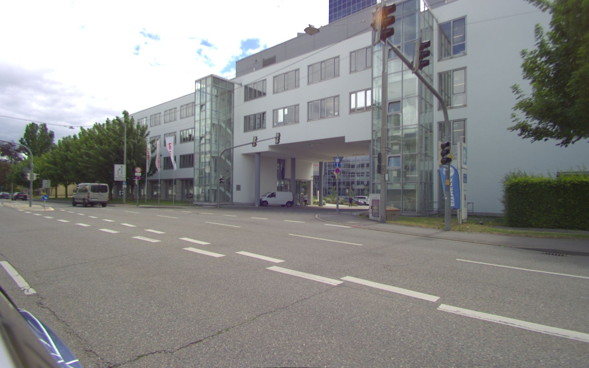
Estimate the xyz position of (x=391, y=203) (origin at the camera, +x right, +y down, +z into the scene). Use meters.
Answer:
(5.50, 1.07, 16.52)

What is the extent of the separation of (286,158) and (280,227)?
32579 millimetres

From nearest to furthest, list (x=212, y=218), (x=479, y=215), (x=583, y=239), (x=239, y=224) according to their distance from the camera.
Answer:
(x=583, y=239) < (x=239, y=224) < (x=212, y=218) < (x=479, y=215)

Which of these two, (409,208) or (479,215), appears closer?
(479,215)

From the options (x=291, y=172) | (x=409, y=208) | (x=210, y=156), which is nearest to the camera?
(x=409, y=208)

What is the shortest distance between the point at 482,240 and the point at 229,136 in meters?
32.1

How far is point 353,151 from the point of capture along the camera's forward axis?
134 ft

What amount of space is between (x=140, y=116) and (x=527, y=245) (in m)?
58.6

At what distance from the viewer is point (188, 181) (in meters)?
45.3

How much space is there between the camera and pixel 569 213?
13061 mm

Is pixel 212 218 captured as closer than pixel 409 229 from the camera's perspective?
No

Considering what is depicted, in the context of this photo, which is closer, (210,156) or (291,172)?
(210,156)

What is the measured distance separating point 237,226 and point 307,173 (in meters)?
36.3

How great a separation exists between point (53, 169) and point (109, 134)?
21145mm

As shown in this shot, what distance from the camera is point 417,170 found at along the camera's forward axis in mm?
22567

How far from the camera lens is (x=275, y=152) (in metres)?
37.8

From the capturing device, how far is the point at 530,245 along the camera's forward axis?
8175 millimetres

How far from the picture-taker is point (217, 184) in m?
31.2

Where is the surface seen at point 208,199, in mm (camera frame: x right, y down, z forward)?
(-9885, 1978, 37226)

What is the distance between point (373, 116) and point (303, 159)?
20074 millimetres

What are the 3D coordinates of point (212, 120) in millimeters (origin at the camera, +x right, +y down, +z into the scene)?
(-8706, -6841, 34563)

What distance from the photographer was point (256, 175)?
1423 inches

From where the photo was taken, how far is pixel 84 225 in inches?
449
